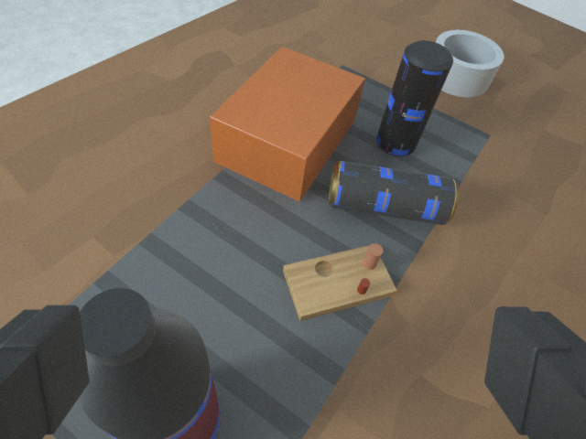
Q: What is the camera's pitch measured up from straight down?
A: 36°
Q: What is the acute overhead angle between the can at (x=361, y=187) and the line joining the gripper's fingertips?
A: 8°
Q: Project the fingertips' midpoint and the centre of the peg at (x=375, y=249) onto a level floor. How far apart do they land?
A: 21 centimetres
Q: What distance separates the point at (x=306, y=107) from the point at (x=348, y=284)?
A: 20 centimetres
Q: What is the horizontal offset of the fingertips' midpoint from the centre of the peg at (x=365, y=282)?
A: 18 centimetres
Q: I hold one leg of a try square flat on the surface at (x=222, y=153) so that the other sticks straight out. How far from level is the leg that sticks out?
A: 0°
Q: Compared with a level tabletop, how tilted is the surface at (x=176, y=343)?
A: 64°
